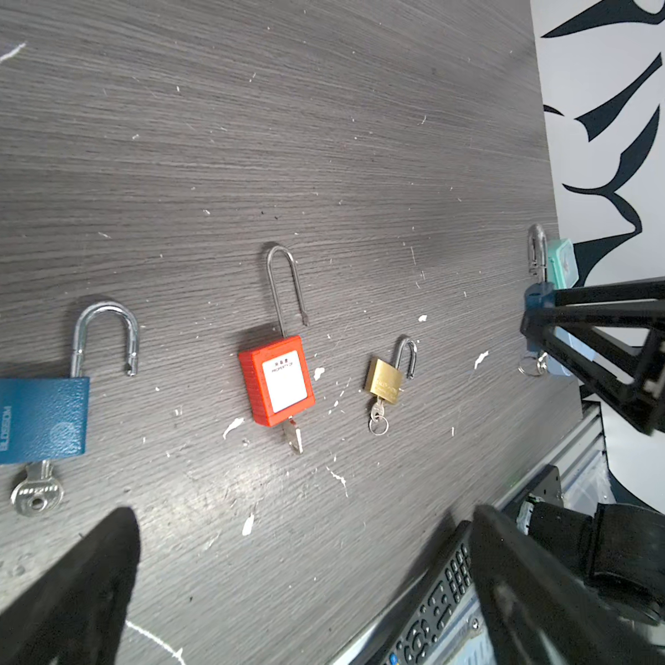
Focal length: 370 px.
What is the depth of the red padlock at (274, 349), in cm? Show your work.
Actual size ≈ 4.1 cm
Edges: (240, 352), (302, 347)
Size in the image = √((302 - 240)² + (352 - 347)²) = 62 px
Distance from the camera = focal length · actual size / size in the image = 370 · 4.1 / 62 = 24.5 cm
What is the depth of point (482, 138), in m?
0.454
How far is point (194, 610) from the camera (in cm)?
21.5
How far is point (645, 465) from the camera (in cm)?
59.9
